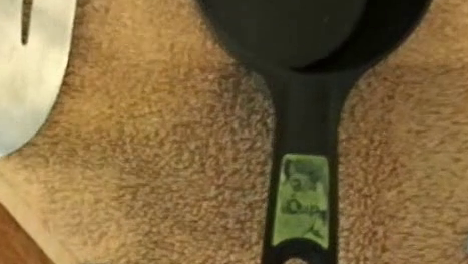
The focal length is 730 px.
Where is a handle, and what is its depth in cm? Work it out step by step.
Location: (301, 233)
Edges: (267, 217), (336, 223)
Size in the image = √((336 - 267)² + (223 - 217)²) = 69 px
True size ≈ 2.1 cm
Distance = focal length × true size / size in the image = 730 × 2.1 / 69 = 22.2 cm
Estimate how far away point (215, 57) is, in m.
0.248
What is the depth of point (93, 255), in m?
0.239
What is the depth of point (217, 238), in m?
0.241
